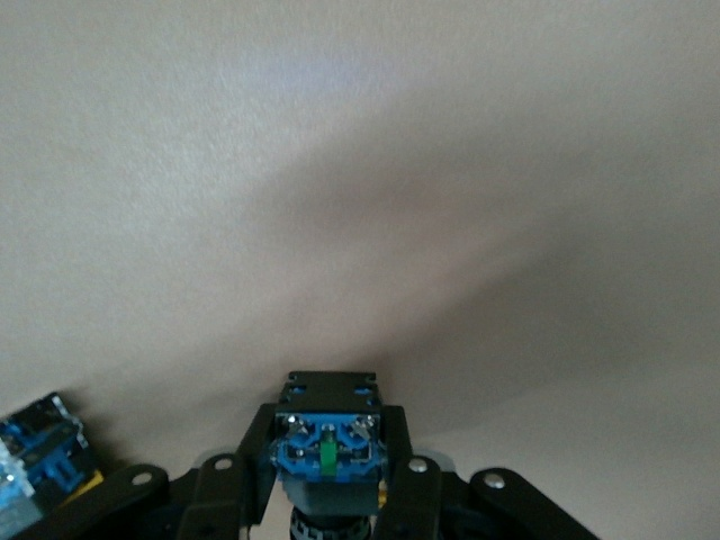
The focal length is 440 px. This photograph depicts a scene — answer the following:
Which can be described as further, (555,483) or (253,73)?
(555,483)

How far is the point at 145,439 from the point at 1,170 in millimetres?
108

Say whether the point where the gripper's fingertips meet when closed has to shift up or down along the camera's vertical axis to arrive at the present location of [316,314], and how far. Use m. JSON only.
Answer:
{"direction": "up", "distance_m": 0.044}

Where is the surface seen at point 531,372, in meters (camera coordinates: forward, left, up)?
(0.162, -0.063, -0.038)

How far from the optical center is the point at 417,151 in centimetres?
14.4

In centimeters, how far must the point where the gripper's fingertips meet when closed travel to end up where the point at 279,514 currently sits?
4.7

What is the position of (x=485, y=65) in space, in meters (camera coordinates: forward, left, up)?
(0.139, -0.039, 0.066)

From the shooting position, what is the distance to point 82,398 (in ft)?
0.54

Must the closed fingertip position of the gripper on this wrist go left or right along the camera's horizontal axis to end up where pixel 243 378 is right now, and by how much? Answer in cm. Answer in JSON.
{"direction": "left", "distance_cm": 3.4}

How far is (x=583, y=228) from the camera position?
15.1cm

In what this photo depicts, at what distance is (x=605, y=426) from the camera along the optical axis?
0.550ft

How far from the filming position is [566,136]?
144 millimetres

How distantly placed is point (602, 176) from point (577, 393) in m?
0.08

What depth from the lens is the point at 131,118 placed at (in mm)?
141

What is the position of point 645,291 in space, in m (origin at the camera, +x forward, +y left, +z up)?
(0.156, -0.102, -0.007)

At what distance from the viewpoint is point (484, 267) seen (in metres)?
0.15

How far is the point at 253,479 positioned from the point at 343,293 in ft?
0.21

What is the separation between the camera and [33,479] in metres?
0.14

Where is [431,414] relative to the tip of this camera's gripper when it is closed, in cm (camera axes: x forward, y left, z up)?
(0.2, -3.7, 0.5)

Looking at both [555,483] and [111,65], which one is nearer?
[111,65]

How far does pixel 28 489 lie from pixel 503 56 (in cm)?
20.8

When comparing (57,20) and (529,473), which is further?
(529,473)

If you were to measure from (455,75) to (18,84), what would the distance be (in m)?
0.14

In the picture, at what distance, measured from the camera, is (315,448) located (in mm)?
135

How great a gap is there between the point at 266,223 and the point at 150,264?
44mm
